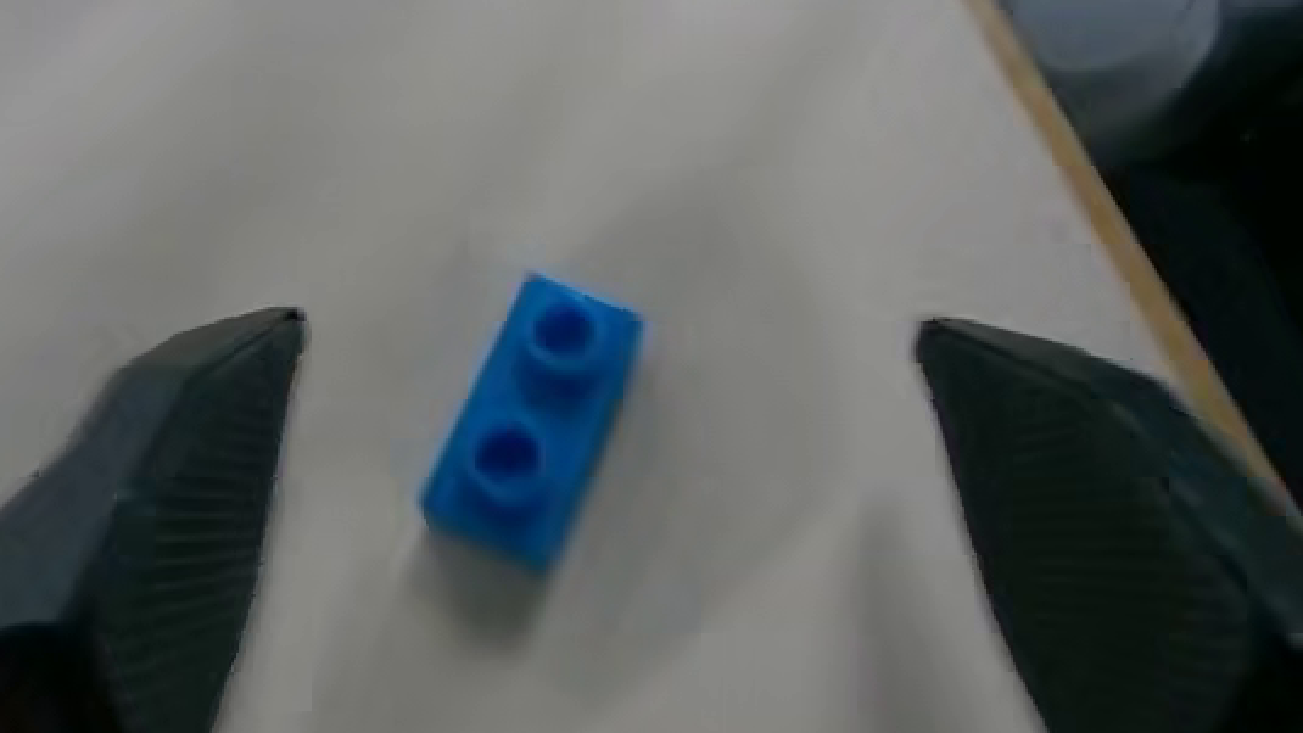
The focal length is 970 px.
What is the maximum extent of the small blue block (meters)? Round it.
around 0.03 meters
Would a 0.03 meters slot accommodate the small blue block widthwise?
yes
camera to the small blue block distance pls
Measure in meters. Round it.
around 0.12 meters
